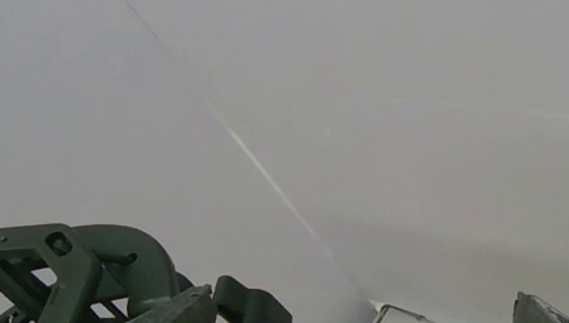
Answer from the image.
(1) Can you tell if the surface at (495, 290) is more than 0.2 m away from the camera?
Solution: yes
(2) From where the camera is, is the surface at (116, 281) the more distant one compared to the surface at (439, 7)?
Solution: no
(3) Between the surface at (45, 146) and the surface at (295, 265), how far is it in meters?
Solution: 0.201 m
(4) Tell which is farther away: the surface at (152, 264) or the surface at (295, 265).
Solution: the surface at (295, 265)
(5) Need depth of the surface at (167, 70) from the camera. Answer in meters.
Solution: 0.371 m
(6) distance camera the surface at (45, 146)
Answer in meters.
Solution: 0.334 m
